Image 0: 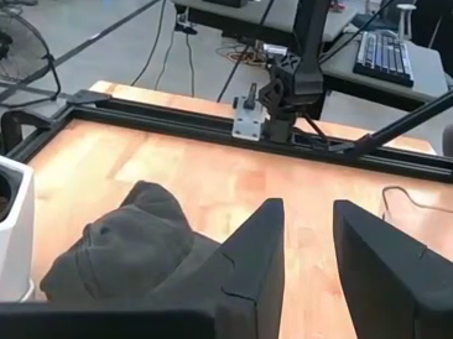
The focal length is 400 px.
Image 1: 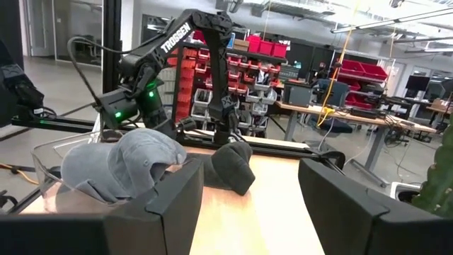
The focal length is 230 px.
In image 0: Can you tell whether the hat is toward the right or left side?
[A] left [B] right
A
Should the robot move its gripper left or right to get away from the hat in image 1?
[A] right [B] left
A
